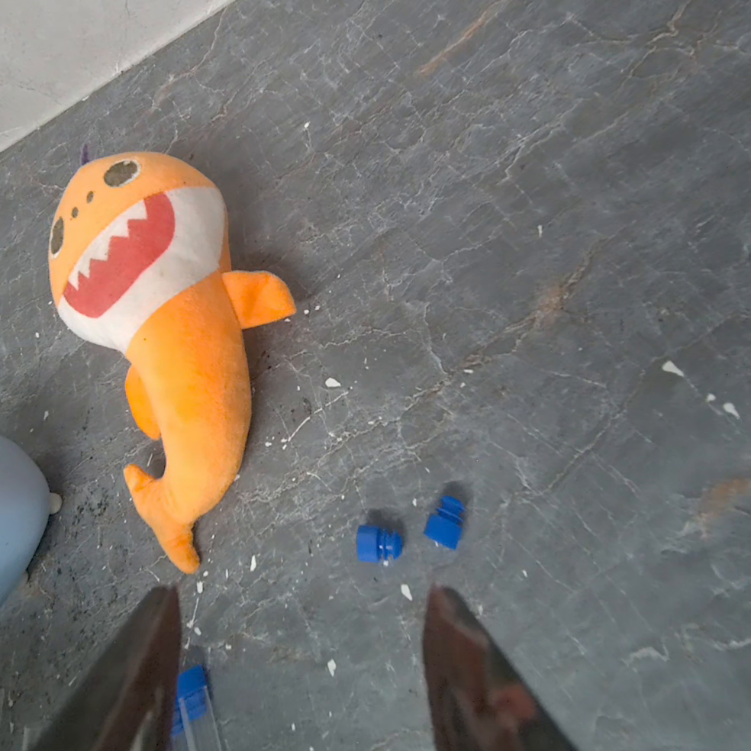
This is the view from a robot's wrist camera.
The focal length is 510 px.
measured fingertip distance to the blue stopper located at x=443, y=527: 16 centimeters
the orange shark plush toy located at x=153, y=294 lateral offset: left by 8 centimeters
